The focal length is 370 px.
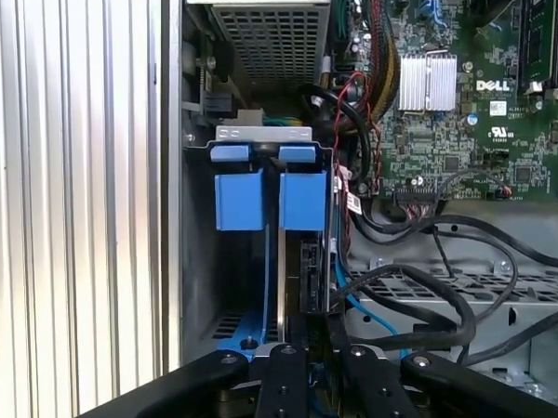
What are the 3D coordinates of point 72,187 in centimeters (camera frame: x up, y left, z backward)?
(2.0, 18.7, -33.4)

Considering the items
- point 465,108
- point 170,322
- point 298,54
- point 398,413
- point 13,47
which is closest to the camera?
point 398,413

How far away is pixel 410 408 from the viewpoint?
76 millimetres

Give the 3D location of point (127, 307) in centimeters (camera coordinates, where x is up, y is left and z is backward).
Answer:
(-9.1, 13.9, -33.8)

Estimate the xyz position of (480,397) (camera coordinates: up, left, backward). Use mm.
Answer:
(-44, -47, -83)

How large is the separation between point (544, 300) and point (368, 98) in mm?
168

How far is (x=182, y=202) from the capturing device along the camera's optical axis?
0.548 ft

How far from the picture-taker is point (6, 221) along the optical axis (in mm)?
336

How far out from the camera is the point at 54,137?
0.332m

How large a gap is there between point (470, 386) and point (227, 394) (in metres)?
0.061

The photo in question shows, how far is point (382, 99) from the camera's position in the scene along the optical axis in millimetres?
238

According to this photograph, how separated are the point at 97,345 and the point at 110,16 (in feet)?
0.981

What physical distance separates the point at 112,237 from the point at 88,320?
80 mm

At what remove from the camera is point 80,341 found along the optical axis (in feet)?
1.109

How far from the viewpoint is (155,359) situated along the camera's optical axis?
0.343m

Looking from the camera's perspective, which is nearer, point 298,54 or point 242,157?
point 242,157

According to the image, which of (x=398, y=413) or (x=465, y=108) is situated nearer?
(x=398, y=413)

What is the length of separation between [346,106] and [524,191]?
0.606 feet

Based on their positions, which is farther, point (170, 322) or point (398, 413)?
point (170, 322)

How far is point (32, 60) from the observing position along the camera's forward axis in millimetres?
331

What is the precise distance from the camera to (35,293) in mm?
337

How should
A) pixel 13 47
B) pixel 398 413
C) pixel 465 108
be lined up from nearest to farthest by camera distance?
1. pixel 398 413
2. pixel 465 108
3. pixel 13 47

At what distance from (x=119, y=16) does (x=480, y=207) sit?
1.174 ft
